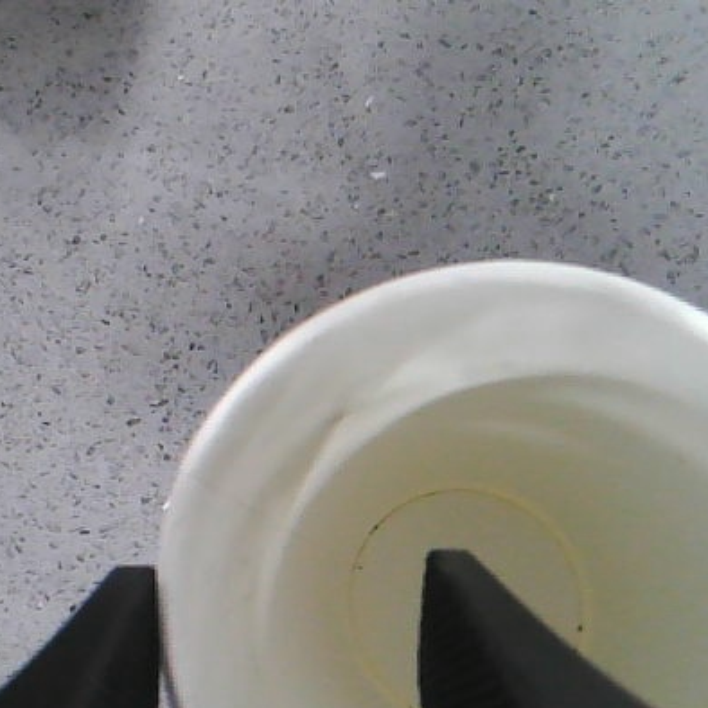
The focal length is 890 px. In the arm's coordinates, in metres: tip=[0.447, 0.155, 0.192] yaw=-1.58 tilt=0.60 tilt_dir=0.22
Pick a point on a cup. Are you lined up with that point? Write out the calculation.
Cup: at (554, 421)
Where the gripper would land if lowered vertically: (330, 599)
Error right in the picture ≈ 0.042 m
Error up in the picture ≈ 0.032 m
Picture right, in the arm's axes = (cos(yaw), sin(yaw)) = (cos(-1.58), sin(-1.58)) = (-0.009, -1.000)
Picture up, in the arm's axes = (-sin(yaw), cos(yaw)) = (1.000, -0.009)
Move = error right × picture right + error up × picture up = 0.042 × (-0.009, -1.000) + 0.032 × (1.000, -0.009) = (0.032, -0.042) m
Goal = tip + move = (0.447, 0.155) + (0.032, -0.042) = (0.479, 0.113) m
Distance to move = √(0.032² + (-0.042)²) = 0.053 m
Lined up (within 0.02 m)? 0.053 ≥ 0.02, so no
